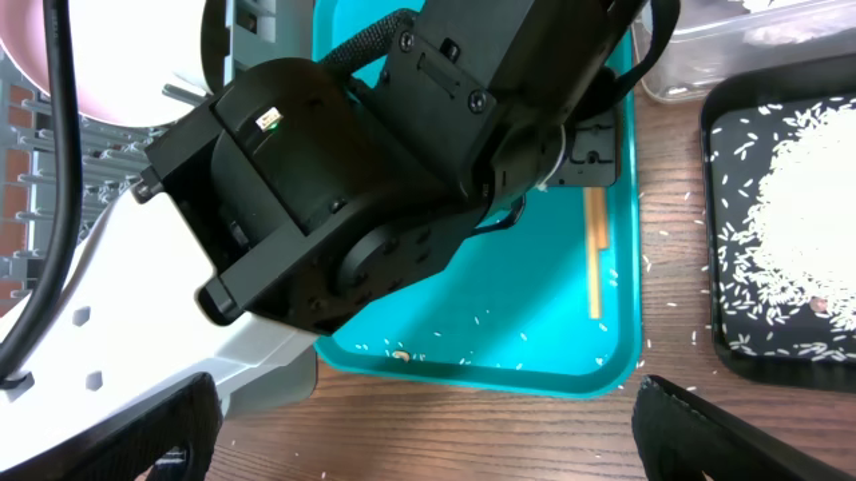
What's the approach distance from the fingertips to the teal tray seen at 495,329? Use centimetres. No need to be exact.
Roughly 23 cm ahead of the tips.

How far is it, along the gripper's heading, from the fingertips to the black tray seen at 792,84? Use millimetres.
Roughly 214 mm.

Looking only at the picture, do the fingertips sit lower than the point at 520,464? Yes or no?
No.

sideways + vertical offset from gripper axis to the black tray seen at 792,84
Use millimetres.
Move 229 mm to the right and 47 mm up.

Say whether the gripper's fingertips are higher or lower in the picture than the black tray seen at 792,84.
In the picture, the gripper's fingertips appear lower than the black tray seen at 792,84.

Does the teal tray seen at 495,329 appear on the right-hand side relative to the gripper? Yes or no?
Yes

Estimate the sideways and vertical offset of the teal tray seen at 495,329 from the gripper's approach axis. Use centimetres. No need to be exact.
To line the gripper up with the teal tray seen at 495,329 in its own frame, it should move 6 cm to the right and 15 cm down.

